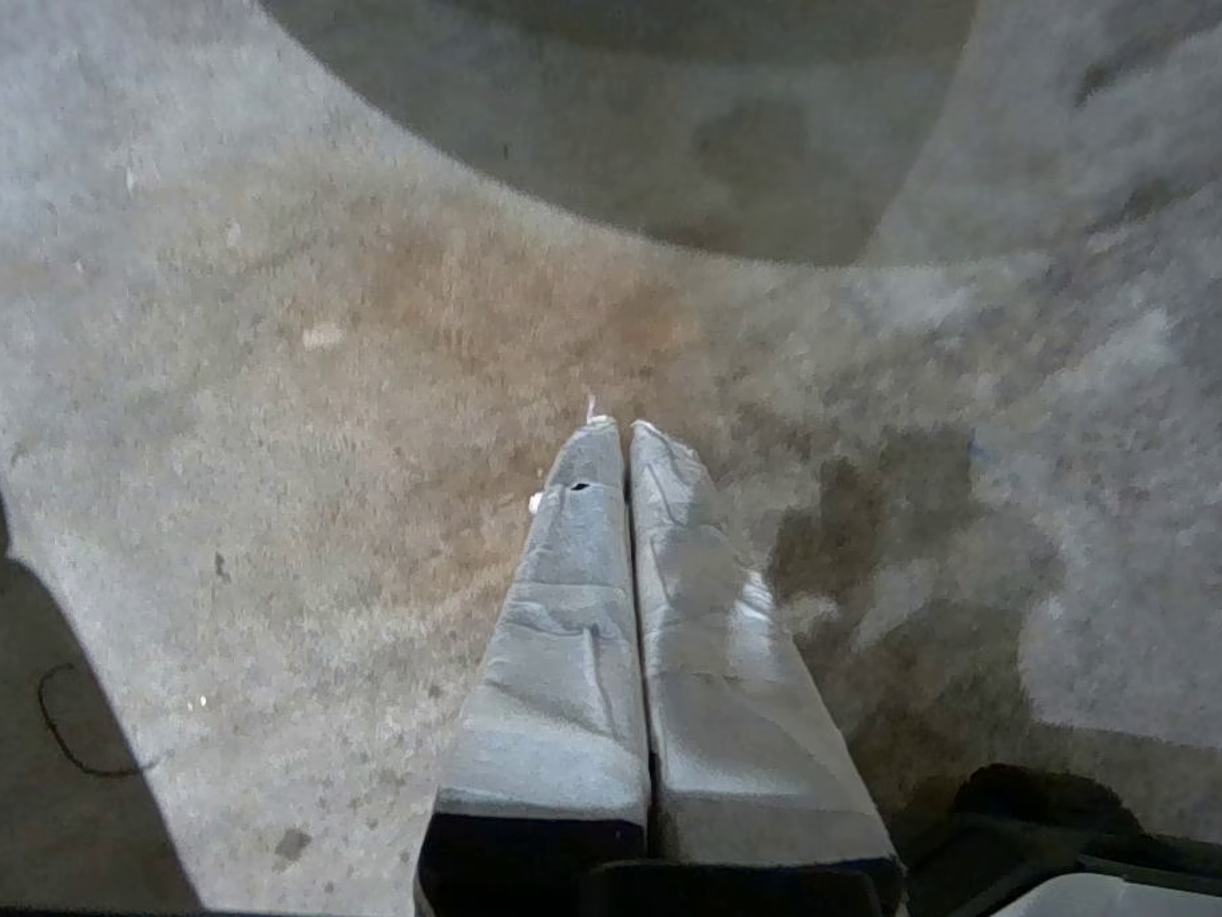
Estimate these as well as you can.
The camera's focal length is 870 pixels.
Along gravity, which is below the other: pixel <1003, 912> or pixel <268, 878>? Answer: It's pixel <268, 878>.
